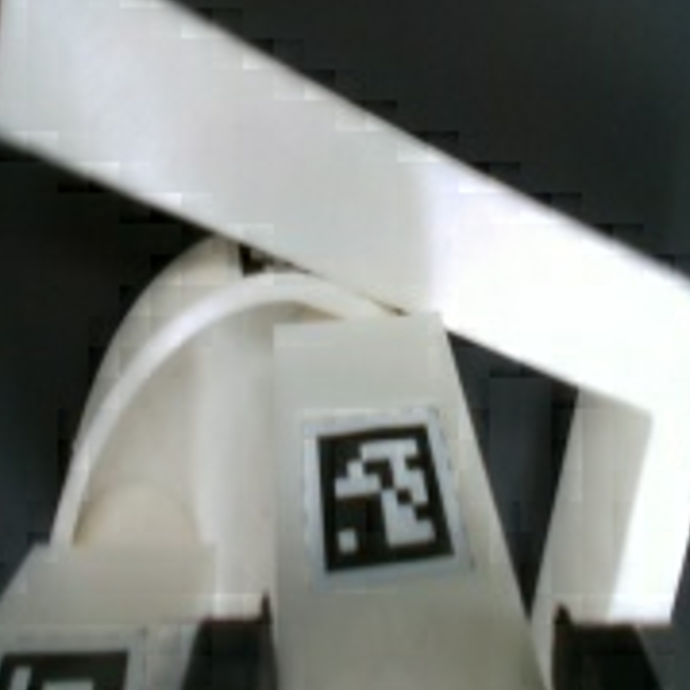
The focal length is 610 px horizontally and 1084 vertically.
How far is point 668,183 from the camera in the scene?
177 millimetres

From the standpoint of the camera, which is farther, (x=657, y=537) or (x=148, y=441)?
(x=657, y=537)

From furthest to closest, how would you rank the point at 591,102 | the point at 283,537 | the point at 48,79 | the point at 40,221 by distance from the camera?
the point at 591,102 → the point at 40,221 → the point at 48,79 → the point at 283,537

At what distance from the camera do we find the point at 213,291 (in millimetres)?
105

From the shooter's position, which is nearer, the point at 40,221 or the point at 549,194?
the point at 40,221

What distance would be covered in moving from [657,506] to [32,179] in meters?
0.161

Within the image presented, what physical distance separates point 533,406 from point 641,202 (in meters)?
0.046

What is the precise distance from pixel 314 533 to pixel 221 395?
0.064 meters

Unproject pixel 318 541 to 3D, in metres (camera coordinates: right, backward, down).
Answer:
(-0.004, -0.081, 0.015)

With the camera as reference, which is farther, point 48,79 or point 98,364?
point 98,364

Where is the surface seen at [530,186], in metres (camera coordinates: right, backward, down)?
(0.052, -0.168, -0.025)

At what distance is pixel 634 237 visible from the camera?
0.177m

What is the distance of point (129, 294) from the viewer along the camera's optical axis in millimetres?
151

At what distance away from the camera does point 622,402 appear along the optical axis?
0.163 meters

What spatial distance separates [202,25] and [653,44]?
126 mm

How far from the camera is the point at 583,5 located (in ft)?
0.532

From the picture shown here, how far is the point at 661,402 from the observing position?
0.501ft

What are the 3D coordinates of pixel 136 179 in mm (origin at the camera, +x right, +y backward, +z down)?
(-39, -118, -18)

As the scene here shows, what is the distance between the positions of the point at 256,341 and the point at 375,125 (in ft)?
0.143

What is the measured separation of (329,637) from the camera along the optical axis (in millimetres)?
73

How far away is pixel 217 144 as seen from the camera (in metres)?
0.119

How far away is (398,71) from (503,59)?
29 millimetres

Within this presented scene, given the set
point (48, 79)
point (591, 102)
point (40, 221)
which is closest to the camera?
point (48, 79)
